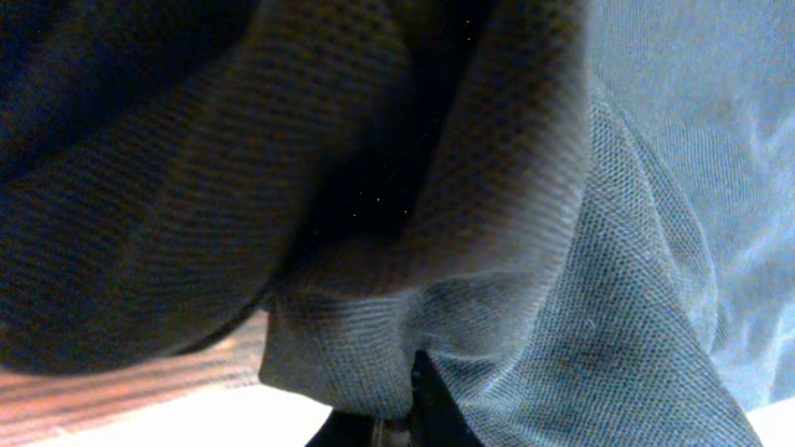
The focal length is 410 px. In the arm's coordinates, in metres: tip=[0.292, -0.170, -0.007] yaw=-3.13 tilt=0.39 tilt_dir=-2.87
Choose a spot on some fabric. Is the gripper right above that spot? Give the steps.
Fabric: at (478, 179)
Going straight down, the gripper lands at: (390, 358)
Error right in the image ≈ 0.009 m
Error up in the image ≈ 0.049 m
Image right, in the arm's axes = (cos(yaw), sin(yaw)) = (cos(-3.13), sin(-3.13)) = (-1.000, -0.012)
Image up, in the arm's axes = (-sin(yaw), cos(yaw)) = (0.012, -1.000)
Move = error right * image right + error up * image up = 0.009 * (-1.000, -0.012) + 0.049 * (0.012, -1.000) = (-0.008, -0.049) m
New position = tip + move = (0.292, -0.170) + (-0.008, -0.049) = (0.284, -0.219) m
Distance to move = sqrt((-0.008)^2 + (-0.049)^2) = 0.050 m
Lined up (within 0.02 m)? 0.050 >= 0.02, so no
